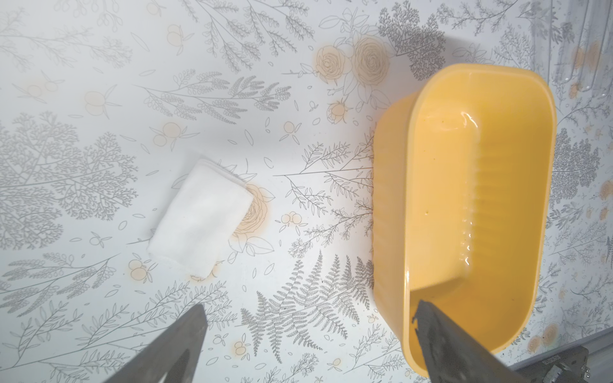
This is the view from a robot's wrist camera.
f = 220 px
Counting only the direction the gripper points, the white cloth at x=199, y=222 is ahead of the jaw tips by 0.075 m.
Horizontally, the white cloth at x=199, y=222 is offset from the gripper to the left.
